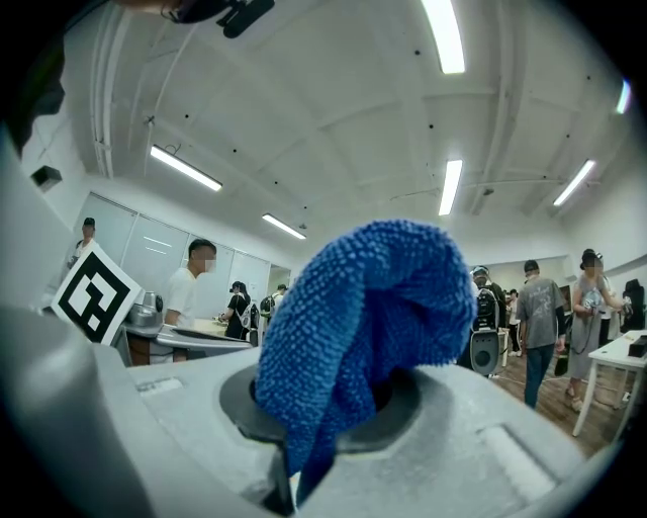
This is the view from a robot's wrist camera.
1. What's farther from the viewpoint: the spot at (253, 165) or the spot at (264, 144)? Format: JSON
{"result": "spot at (253, 165)"}
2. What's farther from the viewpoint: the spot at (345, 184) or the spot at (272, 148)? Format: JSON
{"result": "spot at (345, 184)"}
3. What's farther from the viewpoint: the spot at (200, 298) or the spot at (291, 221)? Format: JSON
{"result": "spot at (291, 221)"}
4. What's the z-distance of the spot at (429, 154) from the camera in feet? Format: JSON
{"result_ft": 6.6}
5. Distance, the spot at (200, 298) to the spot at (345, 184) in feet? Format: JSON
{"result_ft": 12.9}
